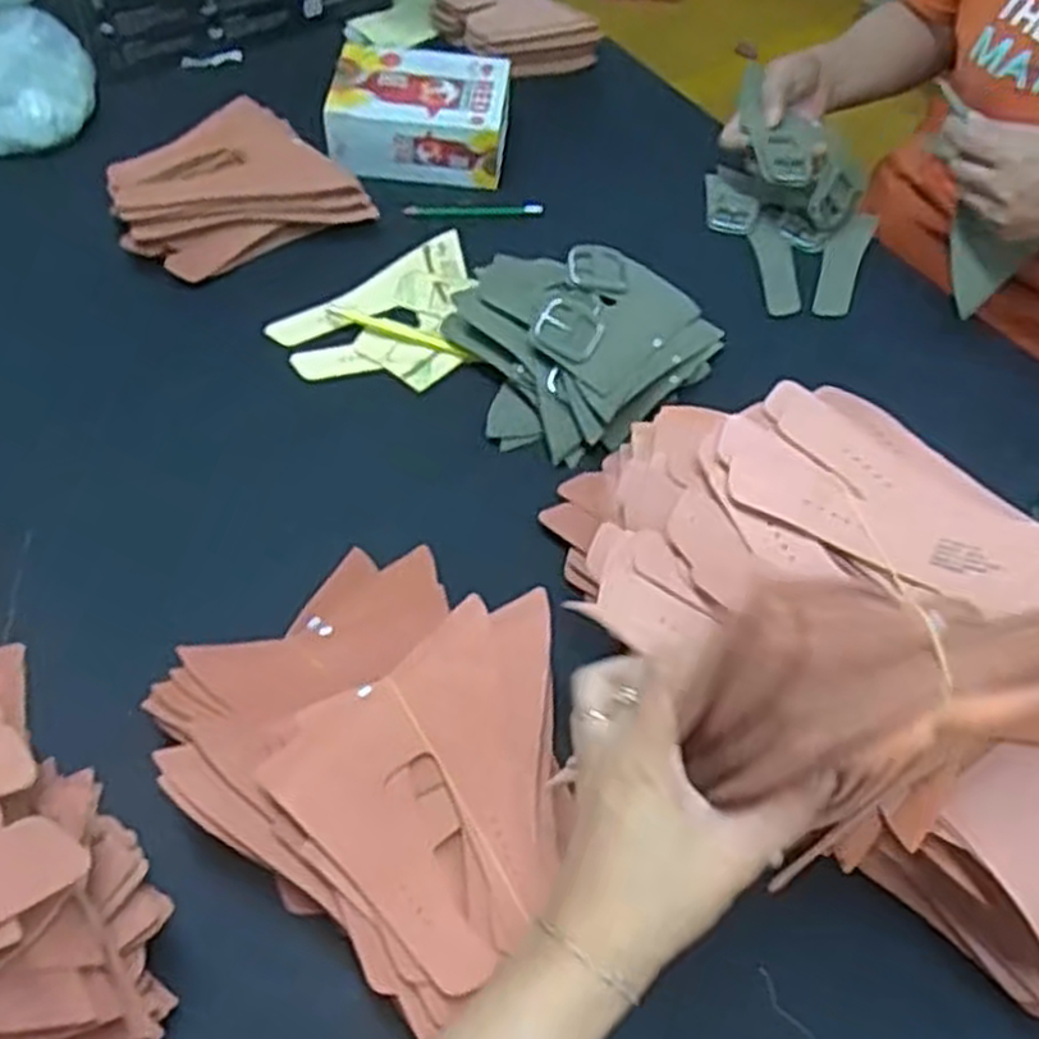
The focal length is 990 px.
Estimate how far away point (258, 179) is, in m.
0.834
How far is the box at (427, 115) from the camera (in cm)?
92.5
